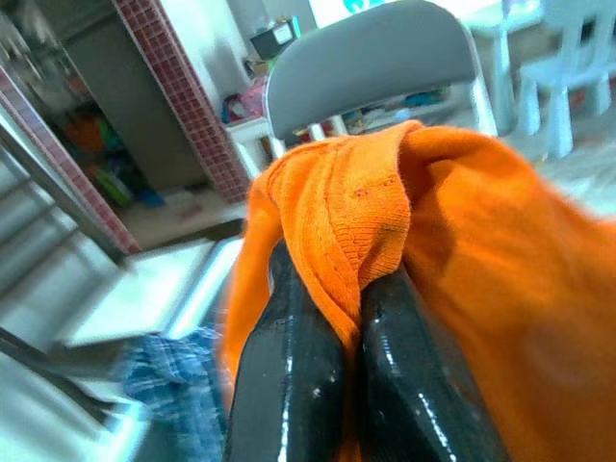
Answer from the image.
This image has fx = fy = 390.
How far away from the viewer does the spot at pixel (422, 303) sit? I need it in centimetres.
6.5 cm
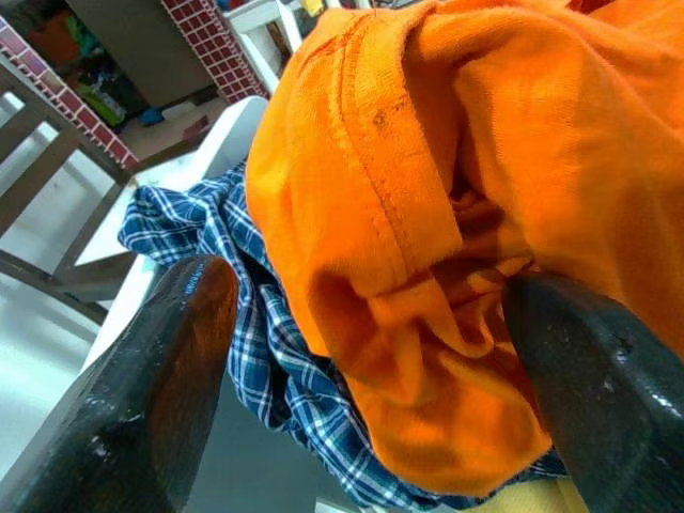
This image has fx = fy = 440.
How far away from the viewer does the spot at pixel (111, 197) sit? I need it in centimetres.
95.5 cm
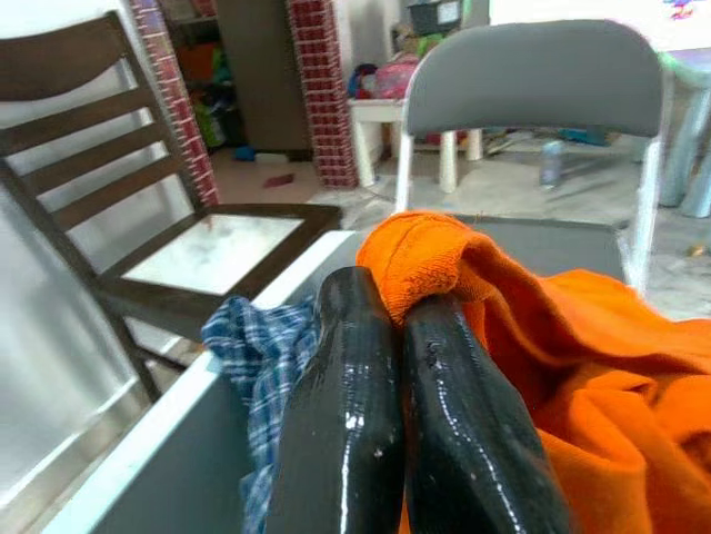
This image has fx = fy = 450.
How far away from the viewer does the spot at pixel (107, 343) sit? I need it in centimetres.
104.9 cm
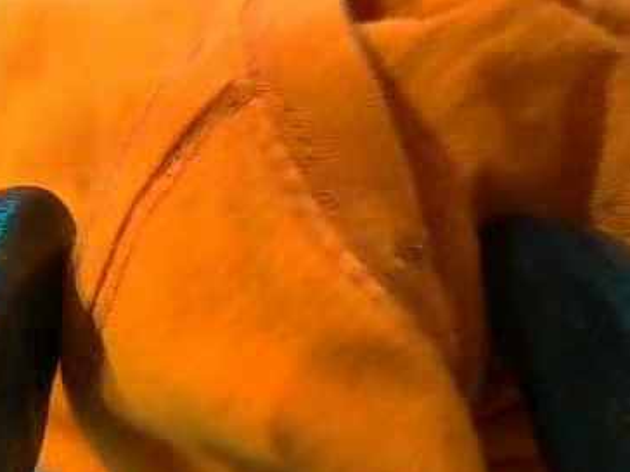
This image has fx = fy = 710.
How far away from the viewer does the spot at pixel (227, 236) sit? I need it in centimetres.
7.1 cm
